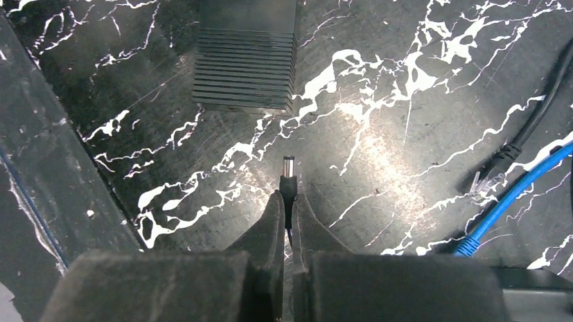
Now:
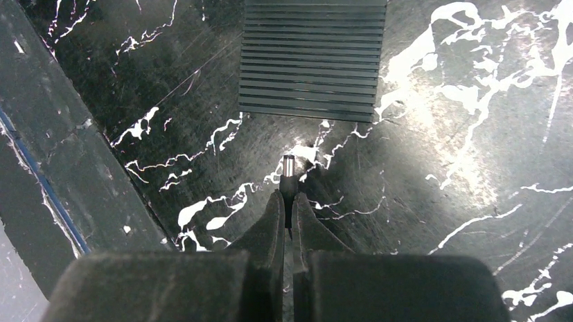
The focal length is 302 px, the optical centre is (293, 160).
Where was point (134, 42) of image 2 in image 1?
[112, 59]
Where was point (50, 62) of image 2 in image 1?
[32, 69]
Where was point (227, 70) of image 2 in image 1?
[187, 85]
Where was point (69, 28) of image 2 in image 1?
[55, 44]
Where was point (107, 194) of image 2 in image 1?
[74, 182]
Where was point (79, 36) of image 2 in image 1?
[63, 50]
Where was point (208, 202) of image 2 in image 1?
[165, 187]
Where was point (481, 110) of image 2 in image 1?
[364, 121]
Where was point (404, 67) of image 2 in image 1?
[315, 89]
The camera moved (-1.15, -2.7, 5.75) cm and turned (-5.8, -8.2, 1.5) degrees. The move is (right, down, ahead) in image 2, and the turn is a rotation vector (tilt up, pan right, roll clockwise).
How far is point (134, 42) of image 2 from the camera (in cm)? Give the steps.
In image 1: (112, 59)
Lens distortion: small
Corrected for the turn = (112, 59) rotated by (5.8, 8.2, -1.5) degrees = (158, 37)
Parallax in x = 158 − 134 = 24 px
Pixels from centre = 158 − 293 = -135 px
Depth = (focal length × move right − pixels from centre × move ahead) ÷ parallax = (302 × (-1.15) − (-135) × 5.75) ÷ 24 = (-347.3 − (-776.25)) ÷ 24 = 428.95 ÷ 24 = 17.9 cm
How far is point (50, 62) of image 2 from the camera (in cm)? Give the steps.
In image 1: (32, 69)
Lens distortion: small
Corrected for the turn = (32, 69) rotated by (5.8, 8.2, -1.5) degrees = (90, 52)
Parallax in x = 90 − 50 = 40 px
Pixels from centre = 90 − 293 = -203 px
Depth = (focal length × move right − pixels from centre × move ahead) ÷ parallax = (302 × (-1.15) − (-203) × 5.75) ÷ 40 = (-347.3 − (-1167.25)) ÷ 40 = 819.95 ÷ 40 = 20.5 cm
